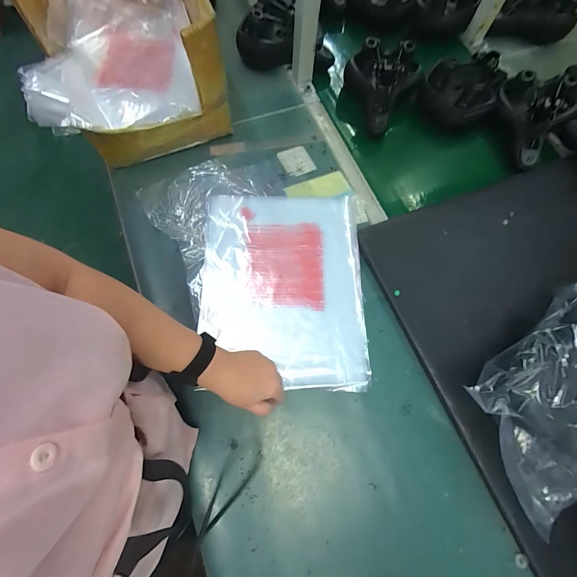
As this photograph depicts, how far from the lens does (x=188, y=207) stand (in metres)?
0.625

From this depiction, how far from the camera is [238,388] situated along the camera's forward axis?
0.399 meters

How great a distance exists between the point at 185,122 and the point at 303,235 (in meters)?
0.340

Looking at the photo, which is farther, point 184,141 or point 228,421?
point 184,141

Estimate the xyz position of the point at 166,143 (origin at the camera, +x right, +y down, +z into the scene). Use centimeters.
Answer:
(-26.6, -31.6, 63.0)

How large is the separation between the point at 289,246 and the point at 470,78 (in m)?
0.564

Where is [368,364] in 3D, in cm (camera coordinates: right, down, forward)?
(14.8, 14.0, 53.4)

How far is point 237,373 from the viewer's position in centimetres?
40.2

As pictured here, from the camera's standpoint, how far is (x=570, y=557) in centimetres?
40.9

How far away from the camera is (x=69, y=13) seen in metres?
0.620

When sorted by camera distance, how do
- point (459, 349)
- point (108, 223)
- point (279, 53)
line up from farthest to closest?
point (108, 223), point (279, 53), point (459, 349)

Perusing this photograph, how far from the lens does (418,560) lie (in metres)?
0.441

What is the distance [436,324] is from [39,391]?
0.577 metres

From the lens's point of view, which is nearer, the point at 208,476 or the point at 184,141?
the point at 208,476

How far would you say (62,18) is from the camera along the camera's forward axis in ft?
2.049

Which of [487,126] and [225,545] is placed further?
[487,126]

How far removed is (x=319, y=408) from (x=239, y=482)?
172mm

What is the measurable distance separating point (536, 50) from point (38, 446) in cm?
120.7

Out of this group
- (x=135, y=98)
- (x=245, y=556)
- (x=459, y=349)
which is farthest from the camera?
(x=135, y=98)

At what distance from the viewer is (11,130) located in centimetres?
140.3

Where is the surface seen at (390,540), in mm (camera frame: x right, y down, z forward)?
(159, 390, 449)

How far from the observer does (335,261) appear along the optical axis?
23.68 inches

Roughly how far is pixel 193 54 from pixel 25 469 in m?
0.615
